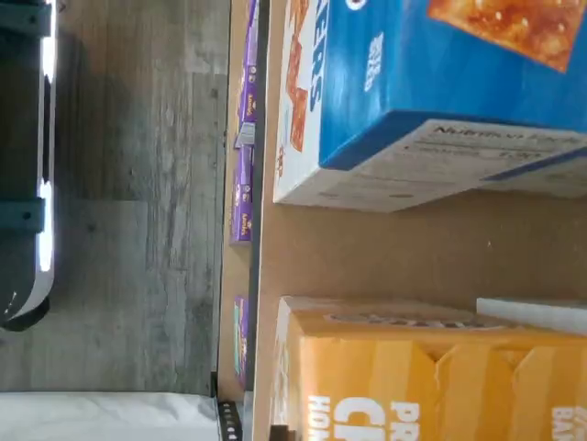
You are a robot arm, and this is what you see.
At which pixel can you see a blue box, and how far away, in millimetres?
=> column 431, row 83, 123 mm
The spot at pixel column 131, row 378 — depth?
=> approx. 1004 mm
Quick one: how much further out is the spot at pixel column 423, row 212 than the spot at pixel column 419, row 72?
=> approx. 222 mm
